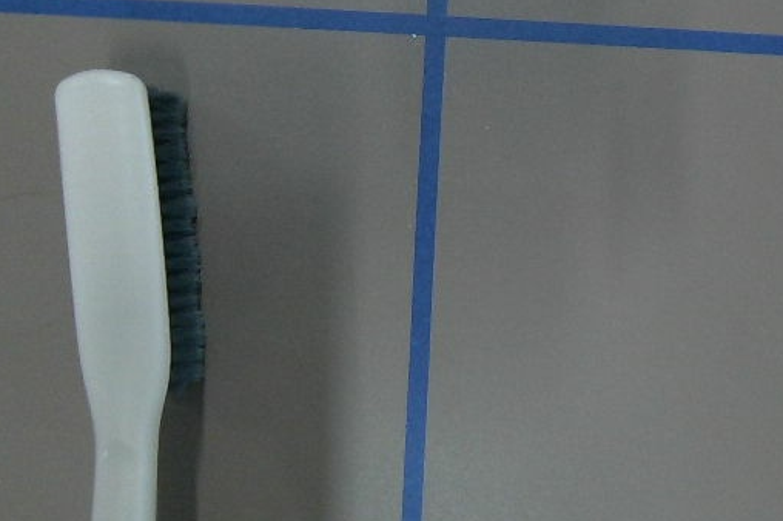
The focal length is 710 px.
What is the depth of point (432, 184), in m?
0.354
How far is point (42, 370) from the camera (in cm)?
35.0
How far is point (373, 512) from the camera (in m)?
0.358
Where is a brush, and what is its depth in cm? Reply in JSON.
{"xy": [120, 130], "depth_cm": 30.2}
